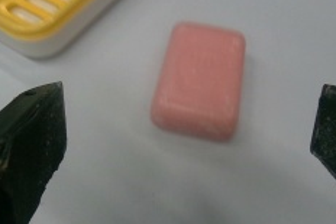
Question: Tell me if the pink soap bar at <200, 80> would slide into a 0.8 in opening without touching the sides. (yes/no)
Answer: No

Question: Tell me the distance from the viewpoint to the pink soap bar at <200, 80>.
Answer: In this image, the depth of the pink soap bar at <200, 80> is roughly 7.7 in.

